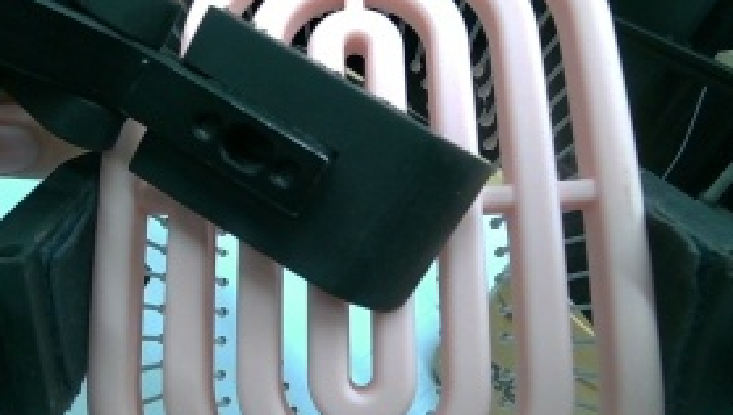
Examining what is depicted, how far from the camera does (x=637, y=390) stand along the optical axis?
6.8cm

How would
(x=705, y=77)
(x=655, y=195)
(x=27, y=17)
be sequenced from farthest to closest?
1. (x=705, y=77)
2. (x=655, y=195)
3. (x=27, y=17)

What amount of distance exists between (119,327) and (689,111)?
5.670 feet

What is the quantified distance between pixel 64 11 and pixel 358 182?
0.039 metres

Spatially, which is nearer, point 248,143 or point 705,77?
point 248,143

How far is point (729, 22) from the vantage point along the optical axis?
152.4 cm

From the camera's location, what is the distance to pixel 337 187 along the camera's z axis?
66 millimetres

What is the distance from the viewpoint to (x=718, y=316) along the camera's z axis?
0.066 metres

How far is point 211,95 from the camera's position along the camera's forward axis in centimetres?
5.9

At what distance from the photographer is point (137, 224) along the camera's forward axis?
70 mm

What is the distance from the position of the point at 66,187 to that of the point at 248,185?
0.024 m

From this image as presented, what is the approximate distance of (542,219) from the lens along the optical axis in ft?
0.235

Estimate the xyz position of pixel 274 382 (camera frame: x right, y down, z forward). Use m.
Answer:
(-0.011, 0.021, 0.071)

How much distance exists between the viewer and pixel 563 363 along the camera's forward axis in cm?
7.0

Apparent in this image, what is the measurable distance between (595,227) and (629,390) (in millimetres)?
18

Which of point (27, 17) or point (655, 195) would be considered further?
point (655, 195)

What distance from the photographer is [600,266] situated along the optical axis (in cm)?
7.2

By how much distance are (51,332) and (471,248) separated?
0.050 meters

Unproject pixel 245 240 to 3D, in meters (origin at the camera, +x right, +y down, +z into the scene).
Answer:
(-0.015, 0.004, 0.071)

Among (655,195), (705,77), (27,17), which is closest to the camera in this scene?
(27,17)

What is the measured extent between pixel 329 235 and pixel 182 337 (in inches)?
0.89

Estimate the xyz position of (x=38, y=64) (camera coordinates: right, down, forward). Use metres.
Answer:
(-0.038, -0.016, 0.061)
